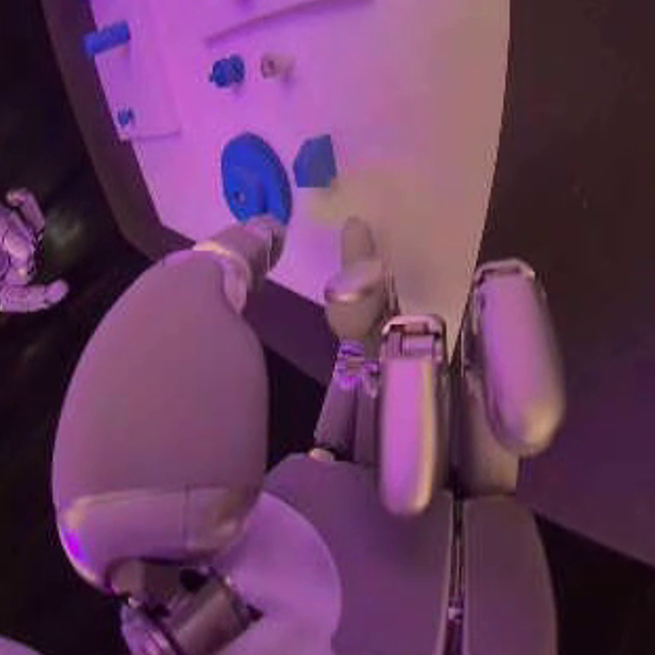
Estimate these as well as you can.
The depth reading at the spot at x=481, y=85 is 83 mm.
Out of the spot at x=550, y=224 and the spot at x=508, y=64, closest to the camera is the spot at x=508, y=64.
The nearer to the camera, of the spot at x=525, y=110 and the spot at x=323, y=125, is the spot at x=525, y=110.
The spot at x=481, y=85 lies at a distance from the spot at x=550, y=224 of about 57 mm.
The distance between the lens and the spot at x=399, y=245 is 152 mm.
